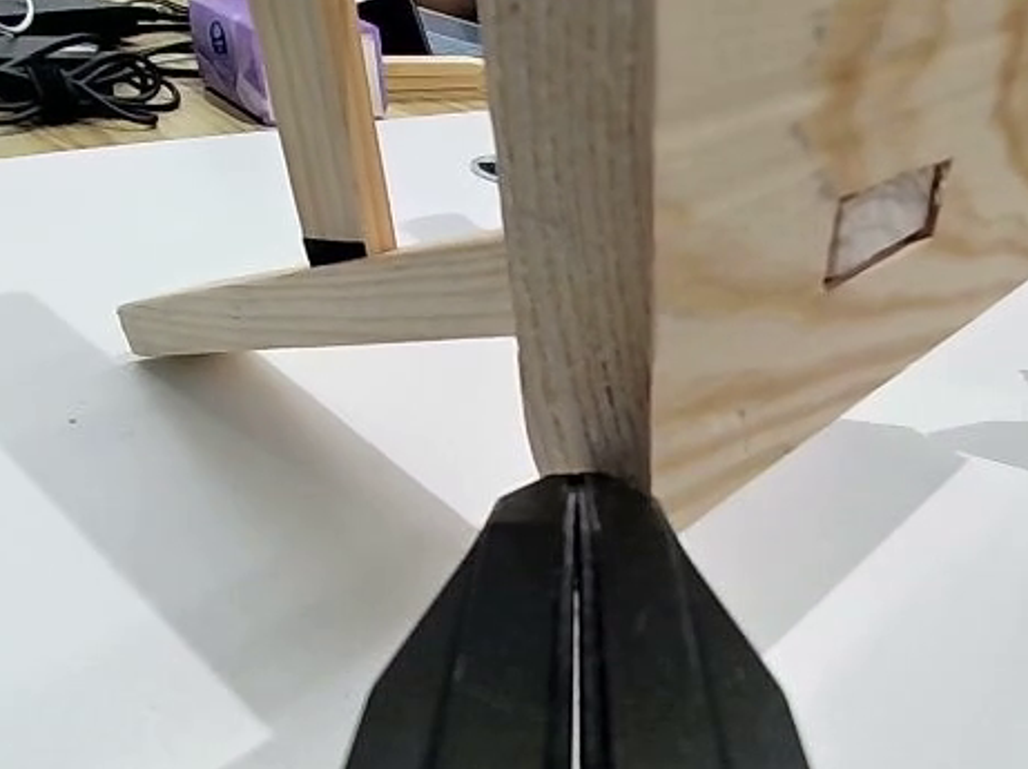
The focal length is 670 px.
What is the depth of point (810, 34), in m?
0.08
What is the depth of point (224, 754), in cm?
14.2
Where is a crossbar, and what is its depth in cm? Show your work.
Location: (317, 297)
Opposite edges: (309, 267), (322, 346)
Size in pixels = √((322 − 309)² + (346 − 267)²) = 80 px
Real size ≈ 2.0 cm
Distance from the camera = focal length × real size / size in pixels = 670 × 2.0 / 80 = 16.8 cm
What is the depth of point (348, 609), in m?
0.17
